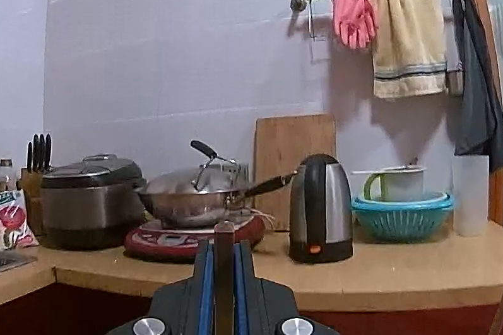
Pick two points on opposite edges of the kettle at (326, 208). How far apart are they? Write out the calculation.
Physical size ≈ 13.7 cm
Edge pixels: (290, 208), (351, 208)
Size in pixels = 351 − 290 = 61 px
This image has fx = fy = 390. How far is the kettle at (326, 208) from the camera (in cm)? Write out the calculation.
Depth = focal length × physical size ÷ size in pixels = 390 × 13.7 ÷ 61 = 87.6 cm
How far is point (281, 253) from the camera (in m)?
0.92
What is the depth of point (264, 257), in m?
0.89
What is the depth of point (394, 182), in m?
0.96
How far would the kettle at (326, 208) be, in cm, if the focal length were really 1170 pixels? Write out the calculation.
Depth = focal length × physical size ÷ size in pixels = 1170 × 13.7 ÷ 61 = 262.8 cm
